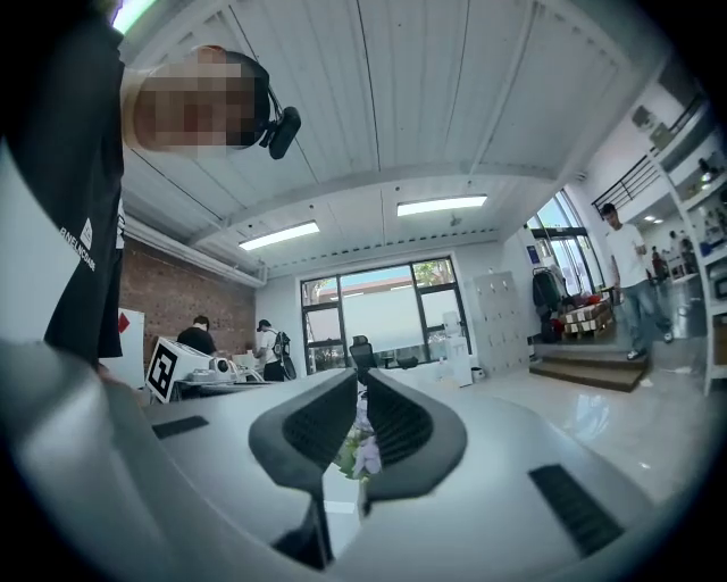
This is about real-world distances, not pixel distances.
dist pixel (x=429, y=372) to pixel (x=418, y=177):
296 cm
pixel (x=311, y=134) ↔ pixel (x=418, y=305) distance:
317 cm
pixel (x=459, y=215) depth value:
262 cm
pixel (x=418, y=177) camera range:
159 cm
